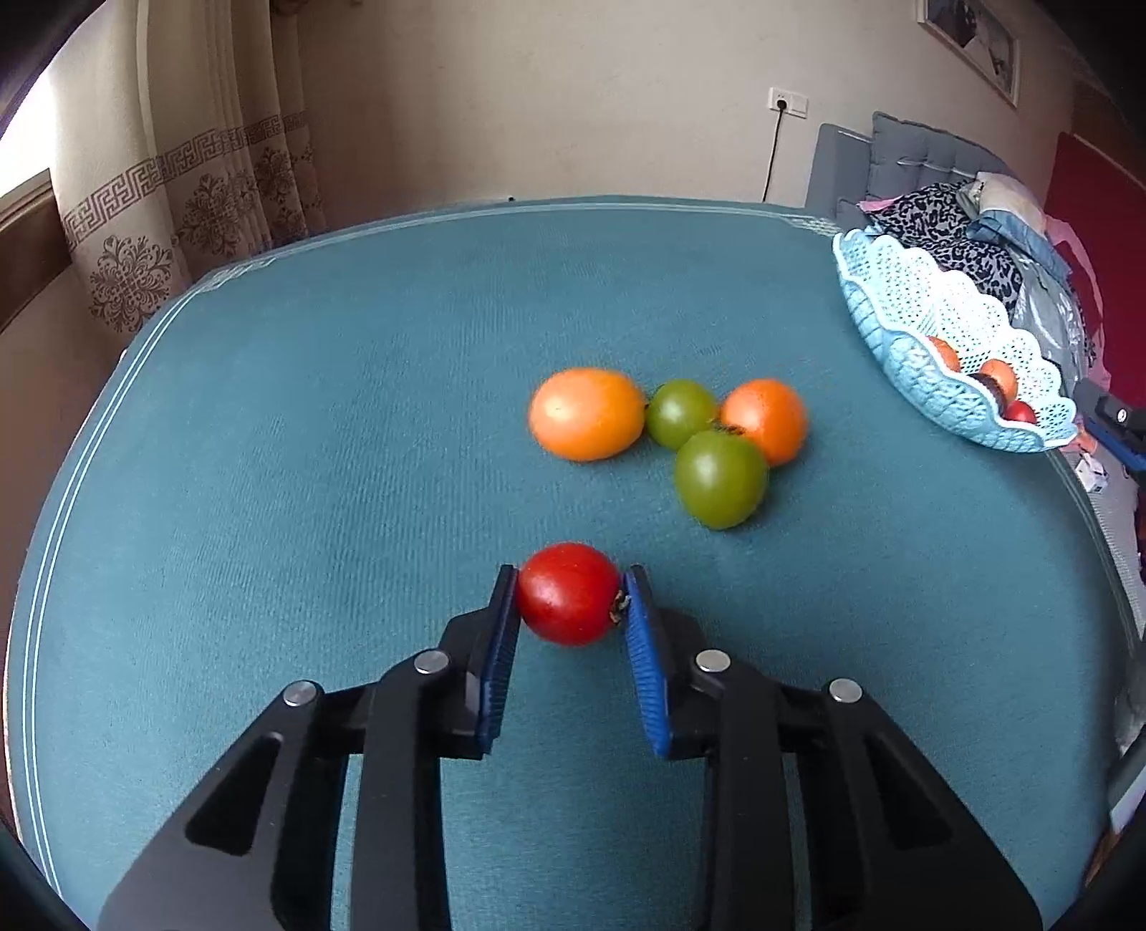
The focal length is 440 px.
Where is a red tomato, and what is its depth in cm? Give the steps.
Location: (566, 586)
Edges: (556, 643), (576, 543)
Apparent size = sqrt((576 - 556)**2 + (643 - 543)**2) = 102 px
True size ~ 2.6 cm
Depth = focal length * true size / apparent size = 440 * 2.6 / 102 = 11.2 cm
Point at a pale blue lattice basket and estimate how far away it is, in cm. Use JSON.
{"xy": [901, 302], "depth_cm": 26.1}
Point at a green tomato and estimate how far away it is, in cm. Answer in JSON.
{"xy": [722, 470], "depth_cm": 14.1}
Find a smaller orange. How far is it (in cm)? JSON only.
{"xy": [761, 409], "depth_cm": 16.0}
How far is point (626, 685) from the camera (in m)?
0.123
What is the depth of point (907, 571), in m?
0.145
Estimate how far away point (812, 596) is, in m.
0.141
